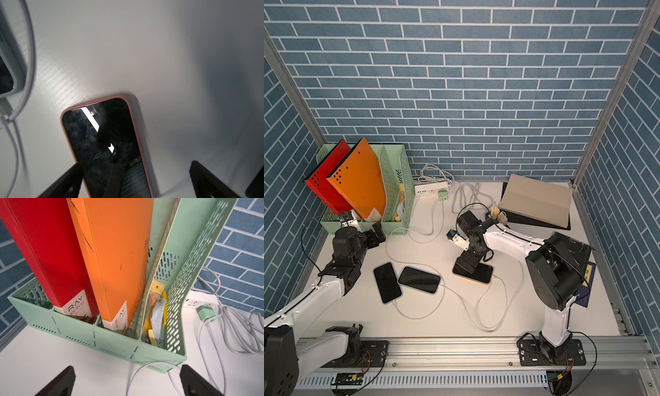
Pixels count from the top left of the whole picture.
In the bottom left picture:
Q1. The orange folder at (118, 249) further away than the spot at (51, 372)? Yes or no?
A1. No.

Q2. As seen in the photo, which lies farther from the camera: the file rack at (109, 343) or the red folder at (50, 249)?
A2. The file rack.

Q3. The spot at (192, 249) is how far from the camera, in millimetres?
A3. About 296 mm.

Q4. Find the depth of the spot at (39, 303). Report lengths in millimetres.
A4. About 250 mm.

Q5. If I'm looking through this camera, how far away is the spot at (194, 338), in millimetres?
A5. About 316 mm.

